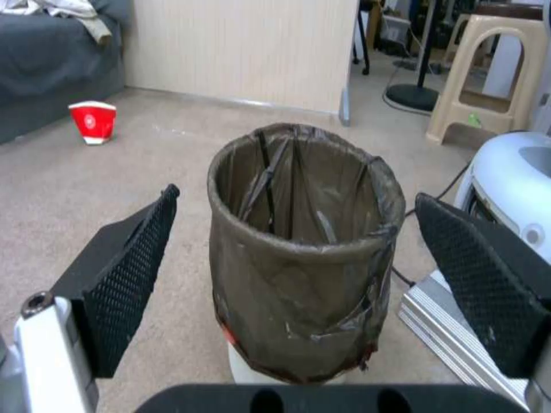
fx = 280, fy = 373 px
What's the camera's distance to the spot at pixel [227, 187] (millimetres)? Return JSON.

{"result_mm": 413}

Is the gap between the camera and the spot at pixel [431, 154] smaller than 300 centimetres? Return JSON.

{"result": true}

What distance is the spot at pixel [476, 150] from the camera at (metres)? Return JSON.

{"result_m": 1.288}

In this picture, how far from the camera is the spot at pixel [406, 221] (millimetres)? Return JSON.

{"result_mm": 811}

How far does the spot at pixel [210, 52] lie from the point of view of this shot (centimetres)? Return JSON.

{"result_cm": 142.6}

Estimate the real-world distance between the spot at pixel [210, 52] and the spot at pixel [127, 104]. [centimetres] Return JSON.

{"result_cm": 45.0}

